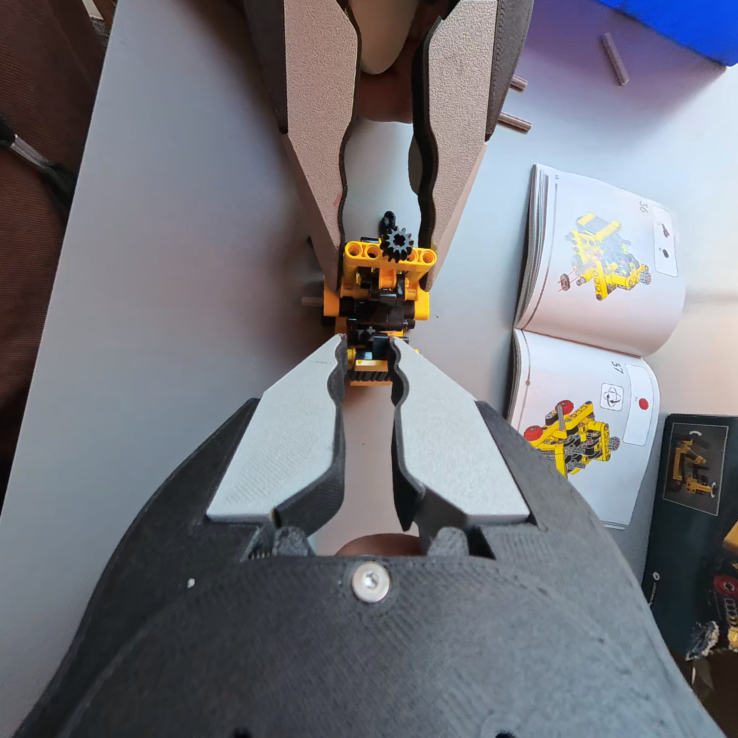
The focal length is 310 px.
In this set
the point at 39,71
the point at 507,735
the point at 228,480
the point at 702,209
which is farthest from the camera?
the point at 702,209

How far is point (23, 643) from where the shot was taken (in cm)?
15.2

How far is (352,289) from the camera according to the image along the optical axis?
0.489ft

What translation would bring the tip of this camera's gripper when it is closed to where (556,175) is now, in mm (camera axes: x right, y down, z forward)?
(129, -119, 60)

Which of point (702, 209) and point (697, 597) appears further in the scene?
point (702, 209)

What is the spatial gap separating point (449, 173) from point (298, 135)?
0.061 metres

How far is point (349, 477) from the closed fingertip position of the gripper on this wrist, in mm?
85

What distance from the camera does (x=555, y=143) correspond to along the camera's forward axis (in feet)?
0.734

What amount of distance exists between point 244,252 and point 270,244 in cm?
1.6

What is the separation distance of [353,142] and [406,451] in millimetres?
207

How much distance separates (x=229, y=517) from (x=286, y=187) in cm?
19.2

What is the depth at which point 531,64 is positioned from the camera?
22.5 cm

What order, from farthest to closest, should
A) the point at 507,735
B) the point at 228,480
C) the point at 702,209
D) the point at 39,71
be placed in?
the point at 702,209 → the point at 39,71 → the point at 228,480 → the point at 507,735

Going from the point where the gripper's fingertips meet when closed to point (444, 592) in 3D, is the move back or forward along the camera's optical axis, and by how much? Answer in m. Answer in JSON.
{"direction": "back", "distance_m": 0.104}

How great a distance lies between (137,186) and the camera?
176 mm

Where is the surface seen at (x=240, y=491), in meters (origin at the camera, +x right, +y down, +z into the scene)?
(-0.028, 0.027, 0.068)

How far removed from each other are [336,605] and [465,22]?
0.567 feet

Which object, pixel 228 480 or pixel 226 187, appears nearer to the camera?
pixel 228 480

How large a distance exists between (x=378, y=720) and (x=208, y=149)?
247mm

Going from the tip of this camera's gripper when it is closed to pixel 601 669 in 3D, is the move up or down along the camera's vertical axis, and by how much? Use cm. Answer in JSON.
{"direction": "down", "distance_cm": 5.4}

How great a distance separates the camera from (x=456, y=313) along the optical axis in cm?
20.3

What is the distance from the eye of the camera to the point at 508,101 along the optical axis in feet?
0.721

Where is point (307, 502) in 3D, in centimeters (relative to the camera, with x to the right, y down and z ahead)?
(-1.3, 2.9, 6.7)

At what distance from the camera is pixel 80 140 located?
0.598 feet

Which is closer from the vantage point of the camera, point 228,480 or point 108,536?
point 228,480

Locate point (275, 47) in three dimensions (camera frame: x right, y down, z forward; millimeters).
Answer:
(-32, -109, 105)

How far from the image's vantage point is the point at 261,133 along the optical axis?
0.624 feet
